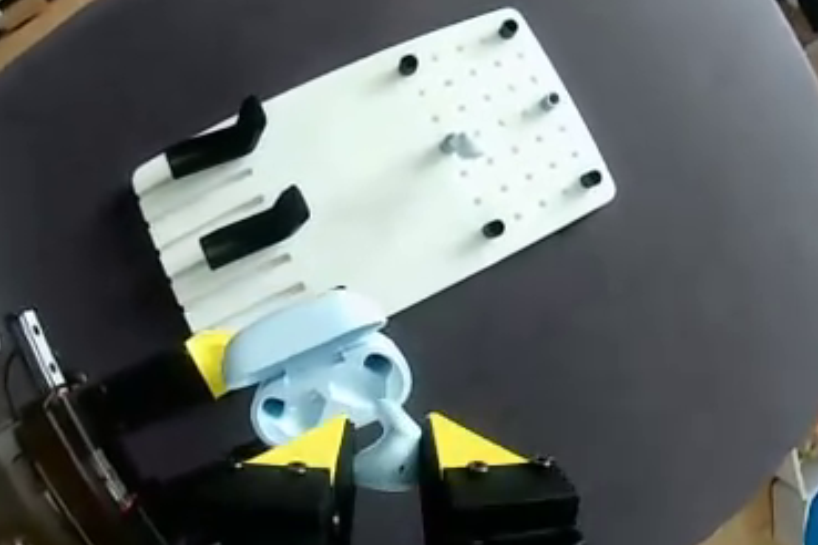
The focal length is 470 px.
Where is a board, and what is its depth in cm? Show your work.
Position in the image: (473, 189)
Edge pixels: (325, 74), (419, 299)
Size in the image = √((419 − 325)² + (299 − 74)²) = 244 px
Actual size ≈ 15.8 cm
Distance from the camera = focal length × actual size ÷ size in the image = 470 × 15.8 ÷ 244 = 30.4 cm
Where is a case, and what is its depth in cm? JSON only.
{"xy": [313, 364], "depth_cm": 13.0}
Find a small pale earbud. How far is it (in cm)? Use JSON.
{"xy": [389, 459], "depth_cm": 10.3}
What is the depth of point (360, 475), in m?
0.103
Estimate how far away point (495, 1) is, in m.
0.313
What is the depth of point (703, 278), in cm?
31.5
